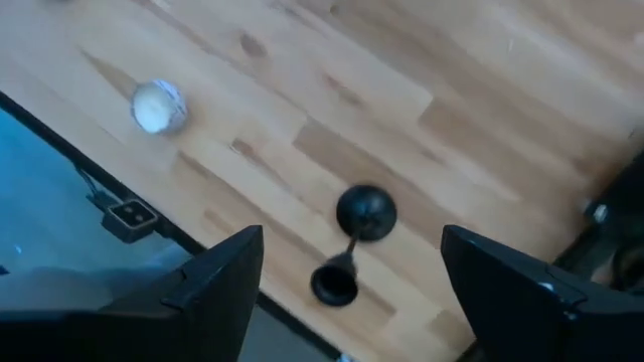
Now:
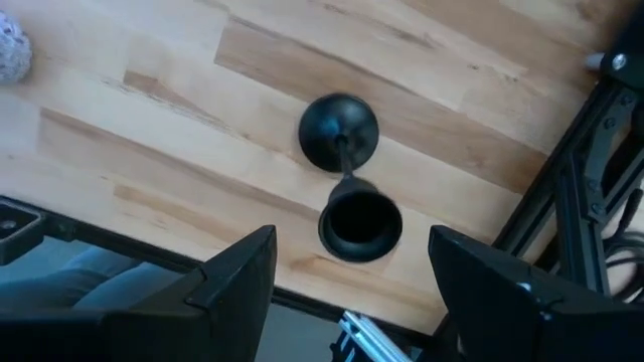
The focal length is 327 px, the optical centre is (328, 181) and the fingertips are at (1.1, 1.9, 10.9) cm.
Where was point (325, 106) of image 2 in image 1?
[360, 192]
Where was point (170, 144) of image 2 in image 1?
[248, 191]
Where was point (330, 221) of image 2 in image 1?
[319, 276]
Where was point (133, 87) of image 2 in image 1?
[236, 149]
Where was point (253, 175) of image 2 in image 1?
[297, 225]
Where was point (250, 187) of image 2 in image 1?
[292, 233]
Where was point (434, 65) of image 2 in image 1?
[446, 179]
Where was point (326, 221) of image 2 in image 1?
[316, 275]
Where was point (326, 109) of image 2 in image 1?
[360, 194]
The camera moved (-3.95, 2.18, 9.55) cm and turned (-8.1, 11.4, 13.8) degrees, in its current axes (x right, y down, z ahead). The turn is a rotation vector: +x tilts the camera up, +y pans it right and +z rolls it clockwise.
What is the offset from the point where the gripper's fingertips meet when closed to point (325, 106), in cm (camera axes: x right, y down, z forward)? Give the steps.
Same point in image 1: (360, 192)
Lens distortion: small
Corrected for the turn = (360, 192) rotated by (8.1, -11.4, -13.8) degrees = (291, 146)
Disparity in y = 146 - 106 = 40 px
Pixels from centre = 146 - 181 = -35 px
Depth = (focal length * move down - pixels from centre * move ahead) / disparity = (327 * 2.18 - (-35) * 9.55) / 40 = (712.86 - (-334.25)) / 40 = 1047.11 / 40 = 26.2 cm
Right of the camera = (x - centre x) * depth / focal length = (325 - 328) * 26.2 / 327 = -0.2 cm
Down from the camera = (y - centre y) * depth / focal length = (106 - 181) * 26.2 / 327 = -6.0 cm
From the fingertips = (right, down, depth) - fingertips = (-0.2, -6.0, 26.2) - (1.1, 1.9, 10.9) = (-1.3, -7.9, 15.3) cm
Would closing now pinch that exact spot? no
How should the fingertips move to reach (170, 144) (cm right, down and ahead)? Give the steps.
Same point in image 1: (248, 191)
Lens distortion: small
Corrected for the turn = (248, 191) rotated by (8.1, -11.4, -13.8) degrees = (174, 172)
Disparity in y = 172 - 144 = 28 px
Pixels from centre = 172 - 181 = -9 px
Depth = (focal length * move down - pixels from centre * move ahead) / disparity = (327 * 2.18 - (-9) * 9.55) / 28 = (712.86 - (-85.95)) / 28 = 798.81 / 28 = 28.5 cm
Right of the camera = (x - centre x) * depth / focal length = (170 - 328) * 28.5 / 327 = -13.8 cm
Down from the camera = (y - centre y) * depth / focal length = (144 - 181) * 28.5 / 327 = -3.2 cm
From the fingertips = (right, down, depth) - fingertips = (-13.8, -3.2, 28.5) - (1.1, 1.9, 10.9) = (-14.9, -5.1, 17.6) cm
Would closing now pinch that exact spot? no
